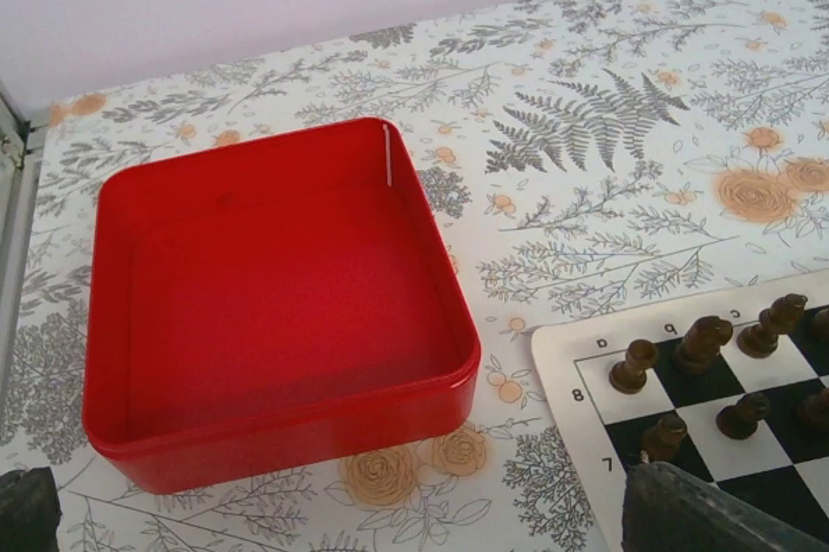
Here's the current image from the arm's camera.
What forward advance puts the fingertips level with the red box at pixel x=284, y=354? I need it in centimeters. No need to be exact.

22 centimetres in the pointing direction.

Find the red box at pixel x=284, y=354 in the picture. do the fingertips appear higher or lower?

The fingertips are lower in the picture.

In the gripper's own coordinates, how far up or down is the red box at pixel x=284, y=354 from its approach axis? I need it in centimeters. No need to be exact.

The gripper's vertical error to the red box at pixel x=284, y=354, expressed in its own frame, is 11 centimetres down.

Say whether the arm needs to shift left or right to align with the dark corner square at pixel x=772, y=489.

Looks like right.

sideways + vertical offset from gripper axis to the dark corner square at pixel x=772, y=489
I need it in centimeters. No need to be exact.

Move the gripper 20 centimetres right and 13 centimetres down.

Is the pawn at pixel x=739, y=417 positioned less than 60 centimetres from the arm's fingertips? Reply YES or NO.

YES.

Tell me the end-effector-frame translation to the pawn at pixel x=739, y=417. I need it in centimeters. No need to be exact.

In the end effector's own frame, reaching the pawn at pixel x=739, y=417 takes a move of 19 centimetres right, 10 centimetres down and 16 centimetres forward.

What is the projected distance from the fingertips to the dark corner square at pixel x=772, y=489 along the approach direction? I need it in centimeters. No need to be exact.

The dark corner square at pixel x=772, y=489: 14 centimetres.

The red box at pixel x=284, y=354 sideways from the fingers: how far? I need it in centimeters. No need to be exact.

Around 3 centimetres left.

